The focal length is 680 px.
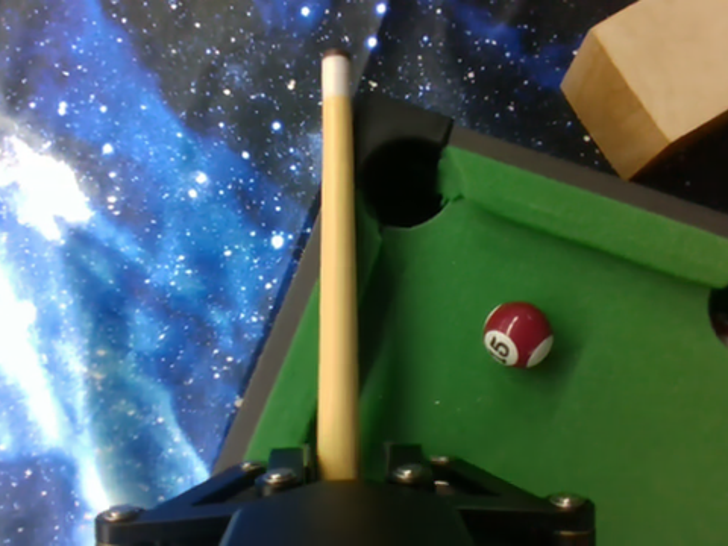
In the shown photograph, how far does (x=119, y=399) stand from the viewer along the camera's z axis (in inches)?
12.85

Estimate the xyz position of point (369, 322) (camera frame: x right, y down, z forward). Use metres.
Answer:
(0.002, 0.020, 0.273)

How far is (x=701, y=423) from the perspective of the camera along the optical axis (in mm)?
260

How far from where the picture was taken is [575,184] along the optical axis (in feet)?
0.847

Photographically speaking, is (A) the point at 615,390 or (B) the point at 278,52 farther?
(B) the point at 278,52

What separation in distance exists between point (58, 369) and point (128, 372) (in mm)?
34

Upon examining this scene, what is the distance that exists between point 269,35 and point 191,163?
0.077 meters

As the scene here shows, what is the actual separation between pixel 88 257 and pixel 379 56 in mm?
176

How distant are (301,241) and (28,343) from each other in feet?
0.464

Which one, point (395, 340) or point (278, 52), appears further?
point (278, 52)

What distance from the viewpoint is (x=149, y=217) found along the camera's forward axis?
33.9 cm

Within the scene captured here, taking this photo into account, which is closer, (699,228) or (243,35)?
(699,228)

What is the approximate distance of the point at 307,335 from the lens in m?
0.256

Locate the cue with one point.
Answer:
[337, 260]

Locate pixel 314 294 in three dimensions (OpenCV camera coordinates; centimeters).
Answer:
(-1.9, 0.8, 25.8)

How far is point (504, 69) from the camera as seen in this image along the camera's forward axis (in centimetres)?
33.8

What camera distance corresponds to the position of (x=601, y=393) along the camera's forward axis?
0.864ft

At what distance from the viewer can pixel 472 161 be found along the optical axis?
26.4 cm
